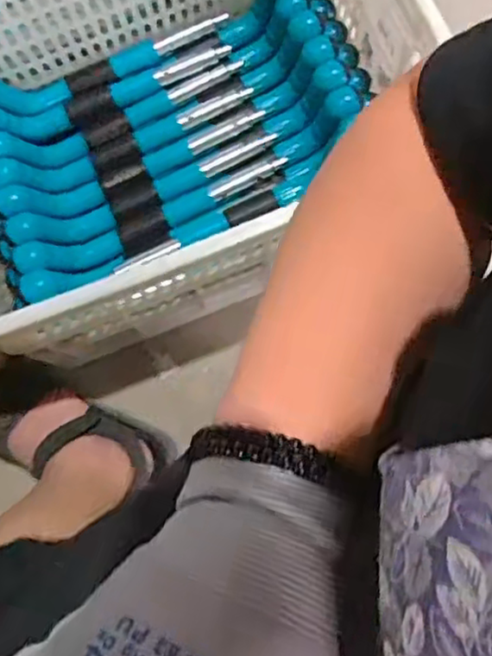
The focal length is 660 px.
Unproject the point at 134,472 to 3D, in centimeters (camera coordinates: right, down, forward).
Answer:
(-12.3, 15.4, 74.5)

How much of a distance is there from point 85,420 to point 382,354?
53.9 cm

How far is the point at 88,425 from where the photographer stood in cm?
74.8

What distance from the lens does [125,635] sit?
0.210 m

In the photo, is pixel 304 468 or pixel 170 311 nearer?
pixel 304 468

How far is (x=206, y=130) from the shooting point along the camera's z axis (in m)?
0.781

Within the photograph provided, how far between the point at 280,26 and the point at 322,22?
0.169 ft

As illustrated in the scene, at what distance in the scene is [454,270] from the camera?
0.273m

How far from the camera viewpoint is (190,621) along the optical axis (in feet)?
0.685

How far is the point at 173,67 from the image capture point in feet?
2.579

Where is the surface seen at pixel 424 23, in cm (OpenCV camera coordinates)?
(16.7, -28.7, 59.4)

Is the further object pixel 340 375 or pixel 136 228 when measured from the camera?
pixel 136 228

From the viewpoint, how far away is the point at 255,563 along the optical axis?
22.3 cm

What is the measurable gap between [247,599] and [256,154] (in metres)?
0.628

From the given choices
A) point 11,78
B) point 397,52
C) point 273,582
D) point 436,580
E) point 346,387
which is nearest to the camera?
point 436,580

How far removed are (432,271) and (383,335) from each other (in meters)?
0.034

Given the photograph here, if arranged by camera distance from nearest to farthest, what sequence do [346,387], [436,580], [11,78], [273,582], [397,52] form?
[436,580]
[273,582]
[346,387]
[397,52]
[11,78]

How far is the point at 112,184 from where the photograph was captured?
0.773m

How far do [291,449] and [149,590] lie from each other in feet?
0.213

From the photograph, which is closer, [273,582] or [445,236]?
[273,582]

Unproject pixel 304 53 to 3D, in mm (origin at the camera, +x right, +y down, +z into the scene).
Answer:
(68, -321, 739)

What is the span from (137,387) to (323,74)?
0.429m

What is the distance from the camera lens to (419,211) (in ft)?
0.907
